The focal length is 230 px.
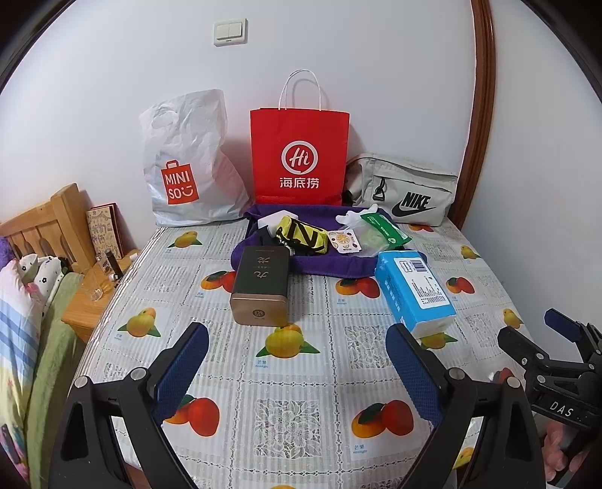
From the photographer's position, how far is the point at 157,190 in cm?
47.2

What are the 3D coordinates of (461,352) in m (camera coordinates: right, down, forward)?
(0.275, 0.153, 0.296)

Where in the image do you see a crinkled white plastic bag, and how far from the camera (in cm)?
[188, 162], 41.6 cm

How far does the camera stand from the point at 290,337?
0.329 meters

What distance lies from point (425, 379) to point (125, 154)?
86.9cm

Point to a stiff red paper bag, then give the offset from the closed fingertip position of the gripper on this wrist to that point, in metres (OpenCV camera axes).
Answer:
(299, 154), offset (0.006, -0.286, 0.373)

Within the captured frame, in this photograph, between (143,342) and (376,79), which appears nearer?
(143,342)

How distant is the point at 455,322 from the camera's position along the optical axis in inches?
13.61

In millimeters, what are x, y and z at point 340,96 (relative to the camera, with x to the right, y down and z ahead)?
(120, -457, 514)

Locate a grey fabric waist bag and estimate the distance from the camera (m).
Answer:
[406, 192], 0.548 m

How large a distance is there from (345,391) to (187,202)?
485 millimetres

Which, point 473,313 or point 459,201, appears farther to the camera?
point 459,201

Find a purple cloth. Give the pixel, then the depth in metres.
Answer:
(324, 263), 0.414 metres

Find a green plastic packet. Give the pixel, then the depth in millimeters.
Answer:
(384, 230), 466 millimeters

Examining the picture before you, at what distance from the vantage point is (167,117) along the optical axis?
35.3cm

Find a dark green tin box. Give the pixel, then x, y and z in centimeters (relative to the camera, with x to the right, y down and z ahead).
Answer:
(262, 284), at (-5.0, 3.3, 32.4)

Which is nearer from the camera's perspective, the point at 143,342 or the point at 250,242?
the point at 143,342

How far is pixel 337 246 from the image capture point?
0.465 meters

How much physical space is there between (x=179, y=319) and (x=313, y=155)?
0.449m

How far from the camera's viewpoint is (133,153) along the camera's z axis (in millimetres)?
547

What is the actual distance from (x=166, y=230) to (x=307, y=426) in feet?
1.796

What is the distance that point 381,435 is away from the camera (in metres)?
0.212

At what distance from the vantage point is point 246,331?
1.097 ft
